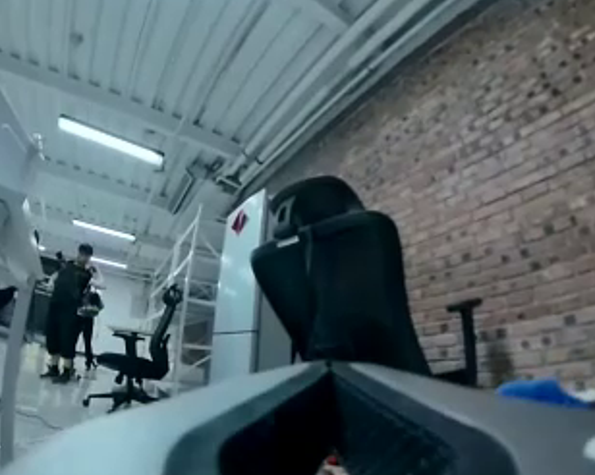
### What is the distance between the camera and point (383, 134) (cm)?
Point (383, 134) sits about 180 centimeters away.

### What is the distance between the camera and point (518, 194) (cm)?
Point (518, 194) sits about 101 centimeters away.

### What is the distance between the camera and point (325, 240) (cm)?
Point (325, 240) sits about 70 centimeters away.

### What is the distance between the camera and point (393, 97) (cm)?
Point (393, 97) sits about 179 centimeters away.

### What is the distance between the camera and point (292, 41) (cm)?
Point (292, 41) sits about 209 centimeters away.

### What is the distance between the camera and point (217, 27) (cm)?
Point (217, 27) sits about 198 centimeters away.

